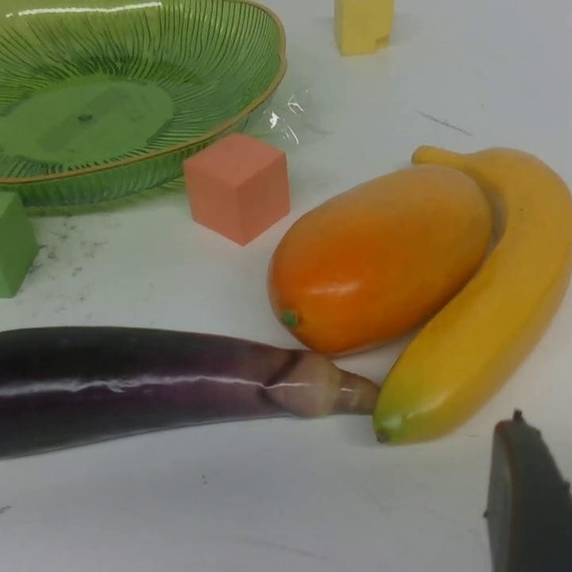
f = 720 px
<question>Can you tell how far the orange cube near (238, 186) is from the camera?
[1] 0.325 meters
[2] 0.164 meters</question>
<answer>[1]</answer>
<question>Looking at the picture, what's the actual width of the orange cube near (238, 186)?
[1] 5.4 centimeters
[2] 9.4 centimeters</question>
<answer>[1]</answer>
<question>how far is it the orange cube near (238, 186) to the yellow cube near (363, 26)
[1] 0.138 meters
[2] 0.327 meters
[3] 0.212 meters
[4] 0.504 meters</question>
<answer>[3]</answer>
